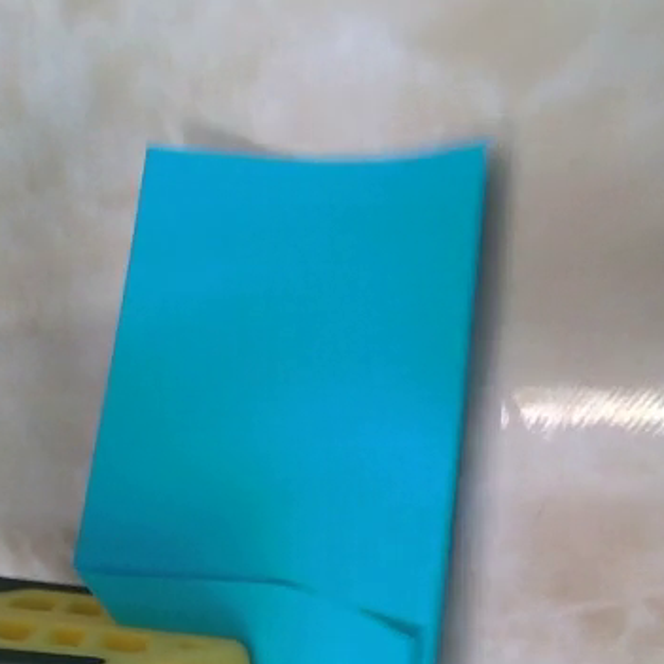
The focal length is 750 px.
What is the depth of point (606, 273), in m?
0.134
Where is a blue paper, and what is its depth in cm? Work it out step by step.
Position in the image: (271, 492)
Edges: (92, 478), (451, 517)
Size in pixels = sqrt((451 - 92)**2 + (517 - 478)**2) = 361 px
Actual size ~ 8.2 cm
Distance from the camera = focal length * actual size / size in pixels = 750 * 8.2 / 361 = 17.0 cm
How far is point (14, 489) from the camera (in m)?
0.248
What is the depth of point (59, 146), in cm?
21.8
